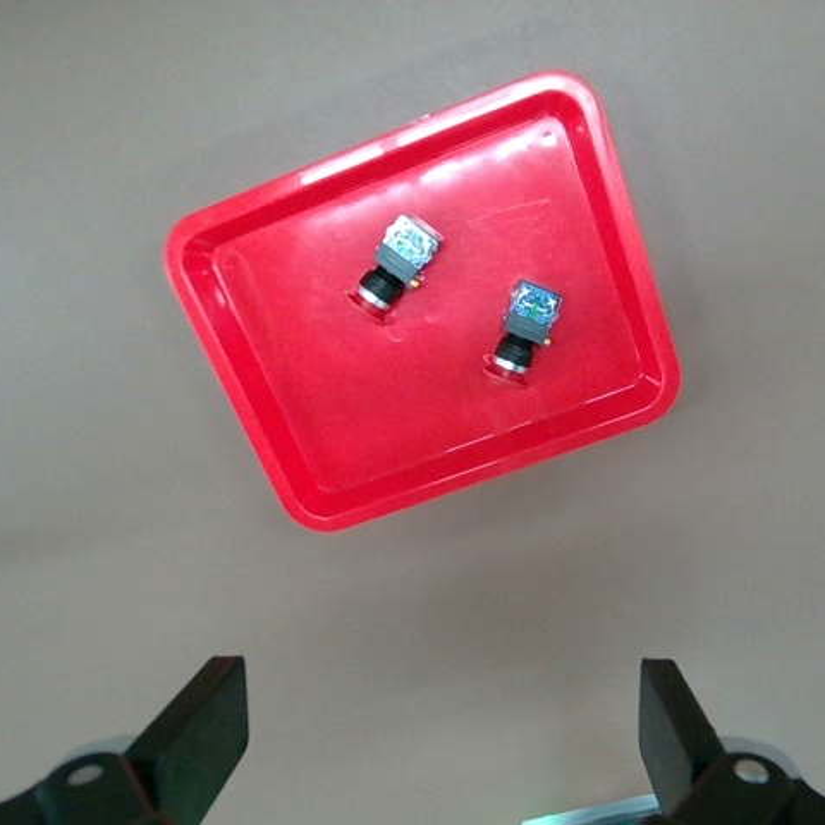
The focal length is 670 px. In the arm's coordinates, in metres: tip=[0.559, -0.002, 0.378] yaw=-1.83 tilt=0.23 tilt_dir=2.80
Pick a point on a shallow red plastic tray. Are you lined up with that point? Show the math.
Shallow red plastic tray: at (370, 420)
Where the gripper would land: (482, 346)
Error right in the picture: about -0.093 m
Error up in the picture: about -0.058 m
Picture right, in the arm's axes = (cos(yaw), sin(yaw)) = (cos(-1.83), sin(-1.83)) = (-0.256, -0.967)
Picture up, in the arm's axes = (-sin(yaw), cos(yaw)) = (0.967, -0.256)
Move = error right * picture right + error up * picture up = -0.093 * (-0.256, -0.967) + (-0.058) * (0.967, -0.256) = (-0.032, 0.105) m
Target = tip + move = (0.559, -0.002) + (-0.032, 0.105) = (0.527, 0.103) m
Distance to move = sqrt((-0.032)^2 + 0.105^2) = 0.110 m
Lined up (within 0.02 m)? 0.110 >= 0.02, so no
